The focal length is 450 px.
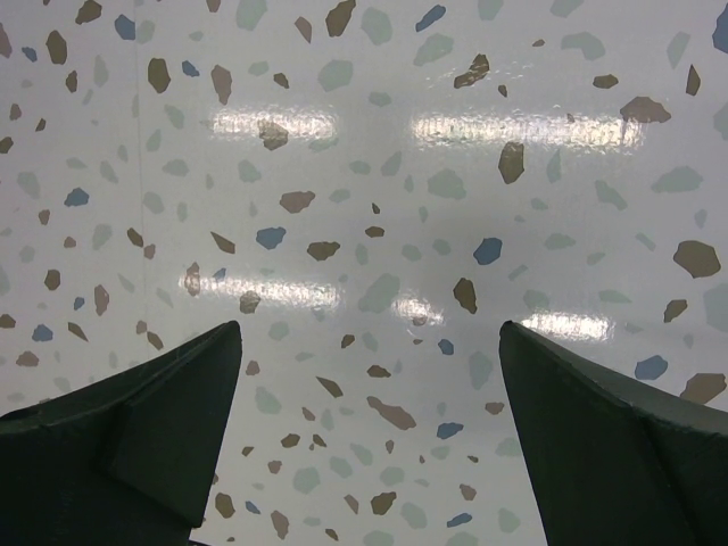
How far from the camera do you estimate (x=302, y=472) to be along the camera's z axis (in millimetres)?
281

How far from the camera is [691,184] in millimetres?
204

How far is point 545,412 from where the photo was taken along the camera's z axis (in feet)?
0.36

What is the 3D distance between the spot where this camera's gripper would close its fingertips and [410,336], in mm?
102

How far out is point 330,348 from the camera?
261 mm

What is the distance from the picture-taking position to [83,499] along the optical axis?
6.9cm

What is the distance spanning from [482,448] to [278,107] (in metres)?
0.22

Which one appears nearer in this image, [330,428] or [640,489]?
[640,489]

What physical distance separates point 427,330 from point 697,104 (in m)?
0.16

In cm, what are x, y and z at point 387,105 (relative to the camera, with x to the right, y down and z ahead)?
(0.7, -8.9, 22.8)

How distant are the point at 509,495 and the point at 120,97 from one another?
0.32 metres

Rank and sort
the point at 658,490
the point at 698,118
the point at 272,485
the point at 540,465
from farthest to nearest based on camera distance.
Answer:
1. the point at 272,485
2. the point at 698,118
3. the point at 540,465
4. the point at 658,490

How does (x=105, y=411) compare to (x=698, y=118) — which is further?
(x=698, y=118)

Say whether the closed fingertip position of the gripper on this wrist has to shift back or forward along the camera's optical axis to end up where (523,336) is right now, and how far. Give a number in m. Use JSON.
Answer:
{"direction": "back", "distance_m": 0.022}

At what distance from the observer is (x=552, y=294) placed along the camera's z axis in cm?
22.7

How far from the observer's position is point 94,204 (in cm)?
27.9

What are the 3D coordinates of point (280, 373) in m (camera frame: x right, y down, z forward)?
(-0.056, 0.057, 0.271)

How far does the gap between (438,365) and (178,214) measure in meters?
0.18

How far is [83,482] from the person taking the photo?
68 mm

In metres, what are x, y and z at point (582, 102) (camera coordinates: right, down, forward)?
(0.098, -0.083, 0.208)

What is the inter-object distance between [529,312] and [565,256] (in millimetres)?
33

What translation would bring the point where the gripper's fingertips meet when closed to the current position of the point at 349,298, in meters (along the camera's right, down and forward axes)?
(-0.012, -0.007, 0.103)

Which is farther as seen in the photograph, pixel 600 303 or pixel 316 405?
pixel 316 405

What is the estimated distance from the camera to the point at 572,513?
0.10 meters

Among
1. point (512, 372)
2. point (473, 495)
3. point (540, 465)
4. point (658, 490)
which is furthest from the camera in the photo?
point (473, 495)

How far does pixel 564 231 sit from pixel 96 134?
276 mm

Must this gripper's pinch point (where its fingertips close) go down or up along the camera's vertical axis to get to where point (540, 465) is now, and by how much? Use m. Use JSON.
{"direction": "down", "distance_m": 0.029}
